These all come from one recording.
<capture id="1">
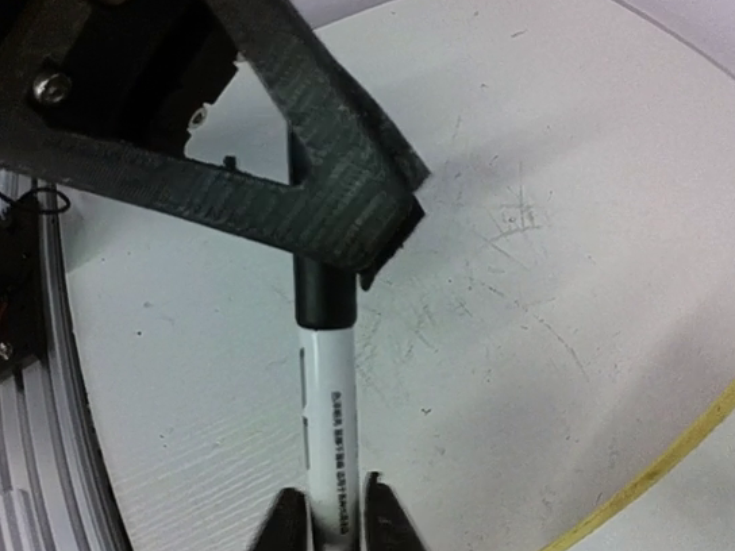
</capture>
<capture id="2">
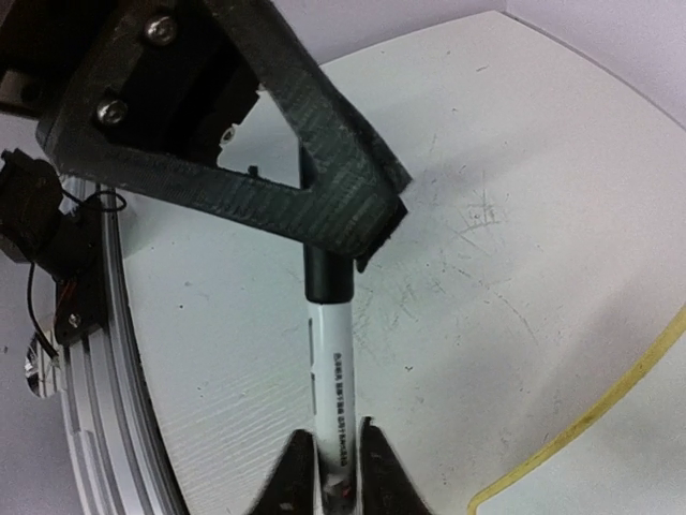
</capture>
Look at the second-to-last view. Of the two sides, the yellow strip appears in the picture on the right.
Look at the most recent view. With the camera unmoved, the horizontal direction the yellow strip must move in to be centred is left.
